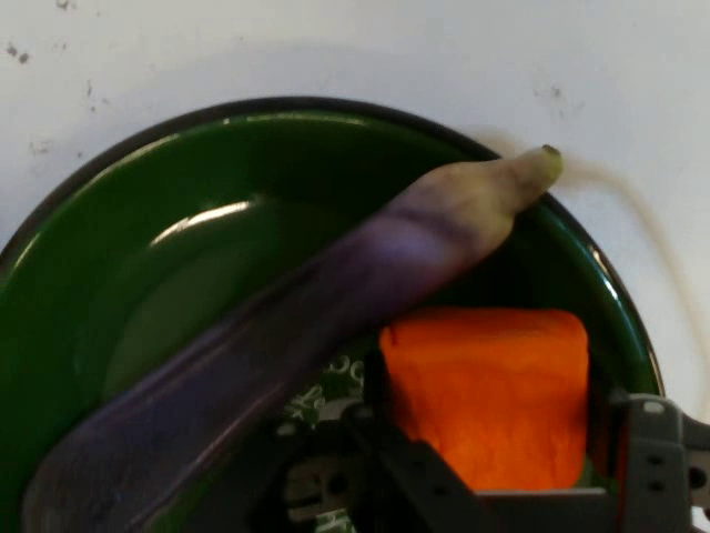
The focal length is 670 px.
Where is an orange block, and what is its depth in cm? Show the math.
Location: (489, 389)
Opposite edges: (392, 399), (587, 399)
Size in pixels = 587 - 392 = 195 px
True size: about 4.6 cm
Depth = focal length * true size / size in pixels = 670 * 4.6 / 195 = 15.8 cm
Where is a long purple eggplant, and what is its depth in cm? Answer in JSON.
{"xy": [333, 300], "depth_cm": 18.4}
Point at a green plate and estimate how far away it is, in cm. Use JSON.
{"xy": [110, 279], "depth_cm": 22.9}
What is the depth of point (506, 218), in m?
0.19
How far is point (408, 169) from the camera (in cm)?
21.5
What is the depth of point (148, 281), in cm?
23.4
